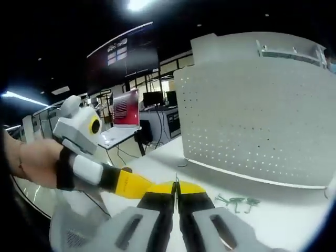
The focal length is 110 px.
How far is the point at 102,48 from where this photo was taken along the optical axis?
0.498 meters

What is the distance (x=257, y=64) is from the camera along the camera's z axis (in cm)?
18.5

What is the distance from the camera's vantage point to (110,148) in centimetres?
47.1

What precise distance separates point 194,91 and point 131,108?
0.463 metres

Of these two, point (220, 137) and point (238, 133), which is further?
point (220, 137)

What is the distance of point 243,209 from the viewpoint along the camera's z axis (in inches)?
7.61

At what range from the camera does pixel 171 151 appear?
57.7cm

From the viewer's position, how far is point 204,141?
38.5 centimetres

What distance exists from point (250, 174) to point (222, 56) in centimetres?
282.8

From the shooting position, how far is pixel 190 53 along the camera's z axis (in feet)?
10.305

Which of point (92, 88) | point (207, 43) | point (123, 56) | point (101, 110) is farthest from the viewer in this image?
point (101, 110)

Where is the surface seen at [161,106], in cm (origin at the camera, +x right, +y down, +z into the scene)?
(-33.6, -58.5, 287.7)

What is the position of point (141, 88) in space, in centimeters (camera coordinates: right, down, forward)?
(-161.3, -200.1, 505.8)

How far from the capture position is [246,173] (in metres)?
0.295

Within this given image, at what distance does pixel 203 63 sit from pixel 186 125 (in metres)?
0.230

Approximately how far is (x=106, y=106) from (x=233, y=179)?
4.515 m

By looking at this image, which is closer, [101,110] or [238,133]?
[238,133]
